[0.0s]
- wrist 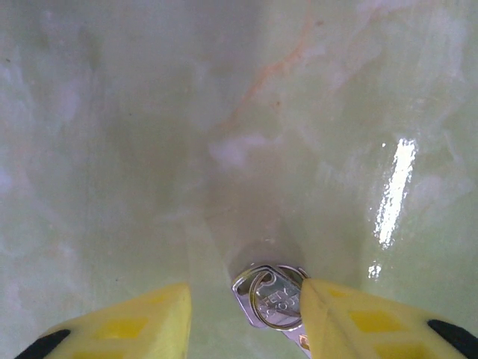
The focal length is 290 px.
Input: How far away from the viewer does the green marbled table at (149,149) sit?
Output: 9.4cm
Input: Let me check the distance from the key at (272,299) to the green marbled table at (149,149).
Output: 6.5cm
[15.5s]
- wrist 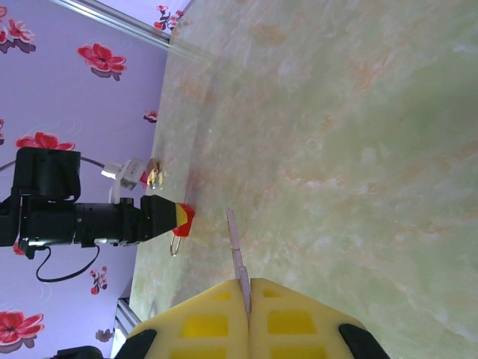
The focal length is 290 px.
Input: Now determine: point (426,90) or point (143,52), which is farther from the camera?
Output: point (143,52)
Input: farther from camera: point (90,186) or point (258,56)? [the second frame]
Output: point (90,186)
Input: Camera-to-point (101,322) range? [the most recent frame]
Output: 72.1cm
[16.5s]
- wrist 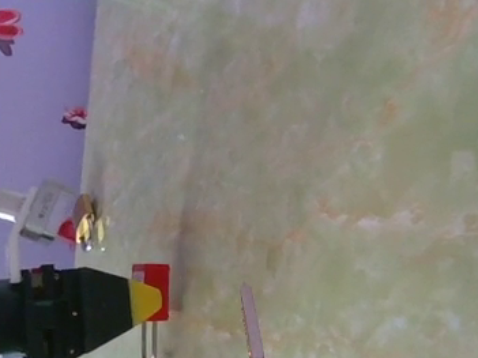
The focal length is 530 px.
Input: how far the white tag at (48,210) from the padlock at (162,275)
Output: 10.3cm
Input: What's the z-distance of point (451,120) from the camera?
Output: 23.6cm
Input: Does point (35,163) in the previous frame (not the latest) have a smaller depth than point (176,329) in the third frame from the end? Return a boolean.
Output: false
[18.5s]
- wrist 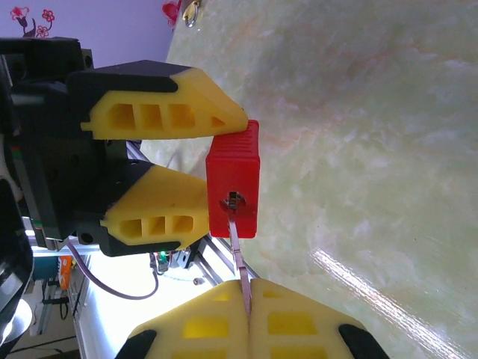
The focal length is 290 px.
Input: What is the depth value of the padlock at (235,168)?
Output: 10.9cm
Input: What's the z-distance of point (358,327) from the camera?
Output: 6.3cm
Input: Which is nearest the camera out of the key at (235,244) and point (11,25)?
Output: the key at (235,244)
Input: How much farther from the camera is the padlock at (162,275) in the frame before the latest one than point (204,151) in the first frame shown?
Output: 34.4cm
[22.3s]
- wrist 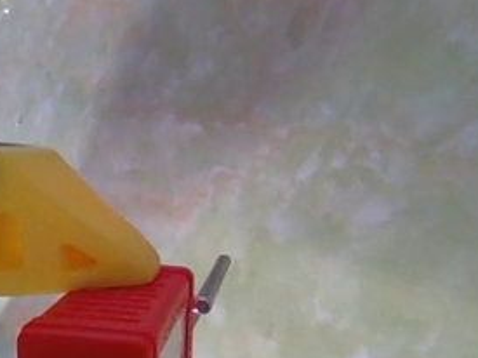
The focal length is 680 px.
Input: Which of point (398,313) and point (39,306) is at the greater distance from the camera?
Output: point (39,306)
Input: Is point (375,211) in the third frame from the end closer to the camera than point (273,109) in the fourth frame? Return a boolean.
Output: true
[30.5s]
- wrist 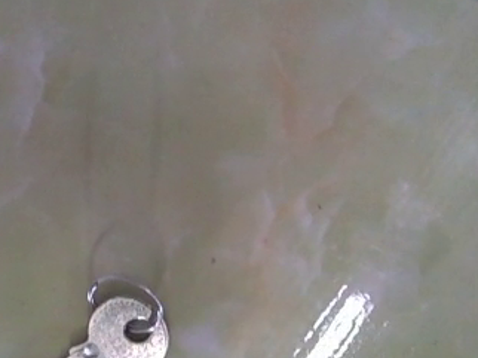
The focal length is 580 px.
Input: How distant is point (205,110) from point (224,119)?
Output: 0.5cm
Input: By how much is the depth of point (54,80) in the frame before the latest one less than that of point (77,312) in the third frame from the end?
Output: 37.6cm
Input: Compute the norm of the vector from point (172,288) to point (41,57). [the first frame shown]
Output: 8.4cm
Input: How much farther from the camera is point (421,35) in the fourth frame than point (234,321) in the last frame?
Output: 10.1cm
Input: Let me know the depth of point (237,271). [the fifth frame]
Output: 30.8cm
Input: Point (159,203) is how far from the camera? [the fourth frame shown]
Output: 13.9cm
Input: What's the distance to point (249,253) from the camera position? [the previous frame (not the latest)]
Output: 30.6cm
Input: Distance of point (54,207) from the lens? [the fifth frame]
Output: 11.1cm
